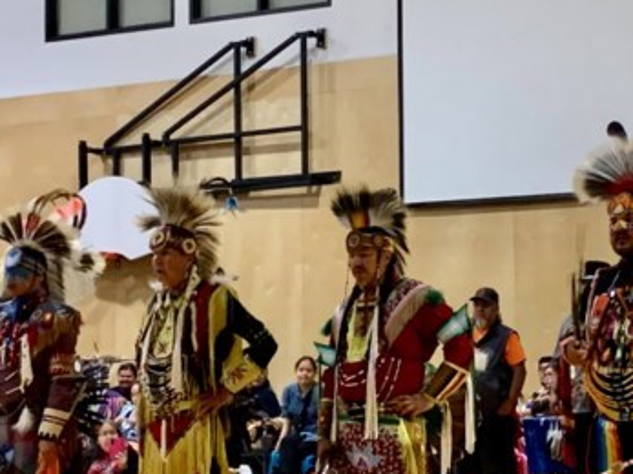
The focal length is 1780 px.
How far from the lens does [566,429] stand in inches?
356

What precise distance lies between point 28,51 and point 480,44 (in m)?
4.37

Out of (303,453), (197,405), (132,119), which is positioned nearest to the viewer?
(197,405)

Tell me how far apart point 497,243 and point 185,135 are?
291 cm

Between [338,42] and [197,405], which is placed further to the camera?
[338,42]

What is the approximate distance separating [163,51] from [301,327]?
259 centimetres

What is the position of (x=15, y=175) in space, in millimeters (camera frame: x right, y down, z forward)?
(-2513, -513, 15073)

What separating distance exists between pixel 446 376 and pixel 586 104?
6.21m

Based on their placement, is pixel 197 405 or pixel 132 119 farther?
pixel 132 119

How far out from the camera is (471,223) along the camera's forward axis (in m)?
12.6

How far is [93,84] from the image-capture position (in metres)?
14.6

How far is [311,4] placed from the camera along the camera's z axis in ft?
44.0

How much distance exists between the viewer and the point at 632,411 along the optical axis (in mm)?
5577

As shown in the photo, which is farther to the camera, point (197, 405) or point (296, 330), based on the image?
point (296, 330)

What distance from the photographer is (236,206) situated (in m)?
13.6

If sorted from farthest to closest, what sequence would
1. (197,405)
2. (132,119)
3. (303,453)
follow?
(132,119) > (303,453) > (197,405)

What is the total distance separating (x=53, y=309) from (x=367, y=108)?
21.4 ft

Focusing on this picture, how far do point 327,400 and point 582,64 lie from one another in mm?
6200

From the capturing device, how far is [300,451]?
470 inches

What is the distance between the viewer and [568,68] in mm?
12100

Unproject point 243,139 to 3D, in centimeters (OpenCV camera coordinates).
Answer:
(-56, -75, 1371)

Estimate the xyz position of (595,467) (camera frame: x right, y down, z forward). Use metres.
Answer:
(0.93, 0.77, 5.91)

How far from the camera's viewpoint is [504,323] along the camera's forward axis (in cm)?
1193
